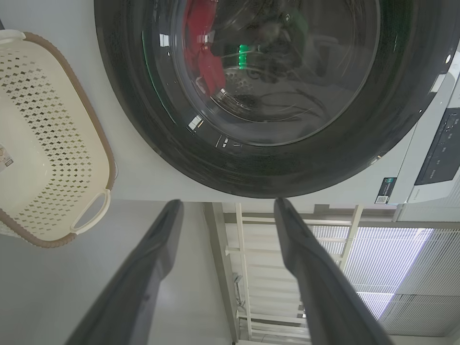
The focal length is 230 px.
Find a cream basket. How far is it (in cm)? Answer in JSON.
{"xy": [18, 166], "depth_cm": 43.0}
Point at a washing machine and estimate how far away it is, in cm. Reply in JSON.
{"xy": [314, 101], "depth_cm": 41.0}
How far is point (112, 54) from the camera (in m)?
0.345
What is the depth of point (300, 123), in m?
0.428
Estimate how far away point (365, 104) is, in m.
0.351
